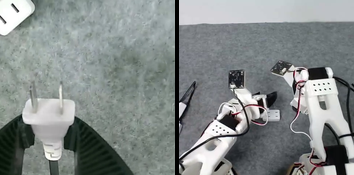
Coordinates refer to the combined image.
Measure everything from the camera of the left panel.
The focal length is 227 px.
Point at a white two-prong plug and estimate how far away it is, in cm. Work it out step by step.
Pixel: (48, 111)
Opposite edges: (22, 111), (70, 126)
Apparent size = √((70 − 22)² + (126 − 111)²) = 50 px
True size ≈ 2.7 cm
Depth = focal length × true size ÷ apparent size = 227 × 2.7 ÷ 50 = 12.3 cm
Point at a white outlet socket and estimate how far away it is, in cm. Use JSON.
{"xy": [5, 13], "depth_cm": 16.8}
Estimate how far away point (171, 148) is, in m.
0.23
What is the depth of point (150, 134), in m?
0.23
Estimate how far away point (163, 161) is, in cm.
24.1
